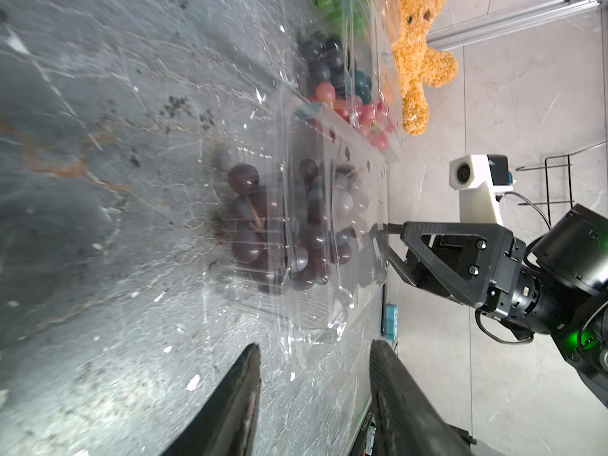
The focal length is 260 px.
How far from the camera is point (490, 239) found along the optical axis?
0.645 feet

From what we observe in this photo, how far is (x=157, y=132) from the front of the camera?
0.412 feet

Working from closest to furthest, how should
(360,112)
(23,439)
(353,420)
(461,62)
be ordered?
(23,439) → (360,112) → (353,420) → (461,62)

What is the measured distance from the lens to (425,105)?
0.55 metres

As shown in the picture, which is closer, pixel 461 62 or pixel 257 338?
pixel 257 338

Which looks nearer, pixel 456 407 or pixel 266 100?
pixel 266 100

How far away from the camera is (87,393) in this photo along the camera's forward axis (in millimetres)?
105

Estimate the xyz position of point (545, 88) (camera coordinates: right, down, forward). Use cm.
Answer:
(53.5, -28.9, 52.5)

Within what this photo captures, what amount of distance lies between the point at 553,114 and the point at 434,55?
0.29 m

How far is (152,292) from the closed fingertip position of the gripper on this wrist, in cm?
8.3

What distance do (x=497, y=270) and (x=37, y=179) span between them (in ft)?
0.89

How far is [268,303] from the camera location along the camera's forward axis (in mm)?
202

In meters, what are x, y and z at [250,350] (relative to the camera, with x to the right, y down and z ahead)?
(-0.018, 0.039, 0.090)

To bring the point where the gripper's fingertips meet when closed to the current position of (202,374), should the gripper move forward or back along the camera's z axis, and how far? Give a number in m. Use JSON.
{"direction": "forward", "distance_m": 0.053}

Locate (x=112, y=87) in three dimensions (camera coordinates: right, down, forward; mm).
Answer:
(-80, -55, 109)

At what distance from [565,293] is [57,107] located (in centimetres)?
36.6

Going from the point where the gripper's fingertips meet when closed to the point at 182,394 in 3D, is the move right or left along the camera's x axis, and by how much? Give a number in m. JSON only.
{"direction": "left", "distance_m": 0.068}

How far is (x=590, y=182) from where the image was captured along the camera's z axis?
495 mm

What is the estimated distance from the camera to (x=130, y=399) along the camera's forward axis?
0.12 meters

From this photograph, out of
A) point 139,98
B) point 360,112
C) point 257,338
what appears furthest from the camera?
point 360,112

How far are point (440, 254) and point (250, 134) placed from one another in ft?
0.60

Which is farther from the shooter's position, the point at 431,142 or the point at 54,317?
the point at 431,142

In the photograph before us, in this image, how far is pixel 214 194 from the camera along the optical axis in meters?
0.16

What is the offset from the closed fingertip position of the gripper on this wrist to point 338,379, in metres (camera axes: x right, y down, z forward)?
(0.040, 0.133, 0.231)

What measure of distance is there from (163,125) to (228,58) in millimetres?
70

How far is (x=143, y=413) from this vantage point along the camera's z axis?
0.402 feet

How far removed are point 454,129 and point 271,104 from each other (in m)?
0.60
